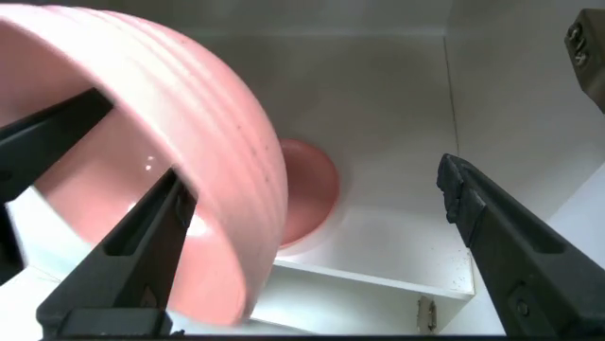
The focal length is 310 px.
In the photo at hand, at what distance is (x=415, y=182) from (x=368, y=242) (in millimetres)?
92

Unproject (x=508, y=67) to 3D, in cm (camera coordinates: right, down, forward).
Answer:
(20.6, -10.5, 30.4)

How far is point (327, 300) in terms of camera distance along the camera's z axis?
0.55m

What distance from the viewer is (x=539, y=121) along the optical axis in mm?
229

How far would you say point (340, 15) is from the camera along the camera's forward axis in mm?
564

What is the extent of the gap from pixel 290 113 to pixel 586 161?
0.34m

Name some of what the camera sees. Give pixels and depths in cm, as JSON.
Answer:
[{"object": "flat pink dish", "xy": [312, 189], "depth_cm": 35.5}, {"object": "cabinet shelf", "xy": [388, 249], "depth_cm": 31.1}]

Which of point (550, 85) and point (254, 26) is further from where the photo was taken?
point (254, 26)

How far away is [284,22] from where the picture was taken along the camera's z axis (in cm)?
59.4

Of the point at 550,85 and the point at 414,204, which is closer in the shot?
the point at 550,85

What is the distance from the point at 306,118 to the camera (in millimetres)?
442

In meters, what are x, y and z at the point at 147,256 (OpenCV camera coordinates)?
(-0.038, 0.021, 0.077)

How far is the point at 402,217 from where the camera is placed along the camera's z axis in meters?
0.33

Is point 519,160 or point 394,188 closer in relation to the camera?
point 519,160

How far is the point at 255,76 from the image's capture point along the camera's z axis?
1.698 feet

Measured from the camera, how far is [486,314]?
262 mm

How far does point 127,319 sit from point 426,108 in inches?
16.78

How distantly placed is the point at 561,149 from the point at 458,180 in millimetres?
144
